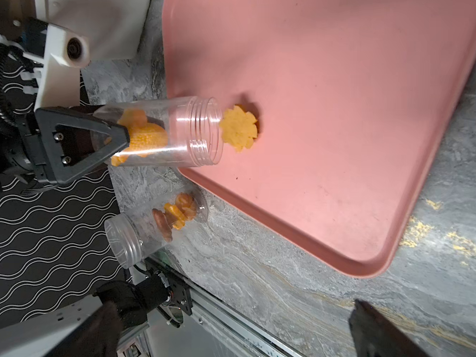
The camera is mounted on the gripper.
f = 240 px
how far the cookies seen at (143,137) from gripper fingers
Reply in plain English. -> The cookies seen at (143,137) is located 18.6 cm from the end effector's fingertips.
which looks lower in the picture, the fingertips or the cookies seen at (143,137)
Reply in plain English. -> In the picture, the fingertips appear lower than the cookies seen at (143,137).
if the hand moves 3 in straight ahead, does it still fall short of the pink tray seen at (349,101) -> Yes.
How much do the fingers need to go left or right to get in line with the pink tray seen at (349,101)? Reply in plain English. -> The lateral offset of the pink tray seen at (349,101) from the gripper fingertips is 8.3 cm to the right.
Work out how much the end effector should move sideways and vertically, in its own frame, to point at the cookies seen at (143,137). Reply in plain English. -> The in-plane displacement from the gripper axis to the cookies seen at (143,137) amounts to 9.2 cm to the left and 2.1 cm up.
